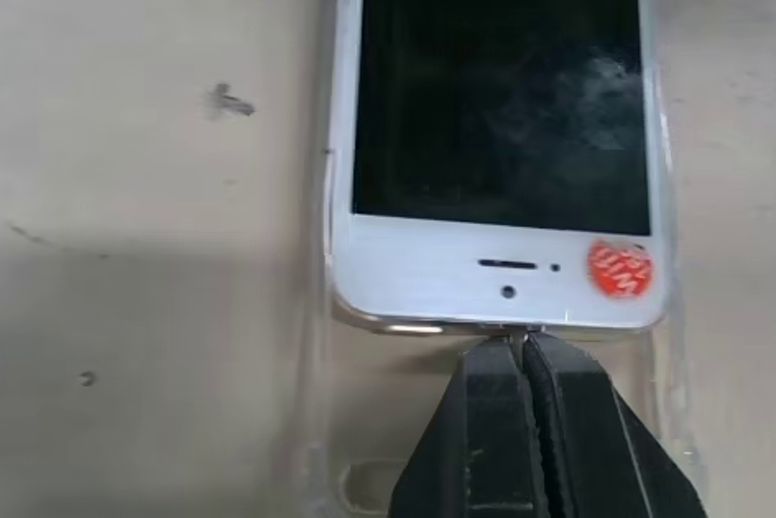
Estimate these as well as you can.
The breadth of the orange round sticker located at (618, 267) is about 1cm.
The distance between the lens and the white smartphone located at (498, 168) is 11cm.
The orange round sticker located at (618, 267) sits 10cm from the camera.
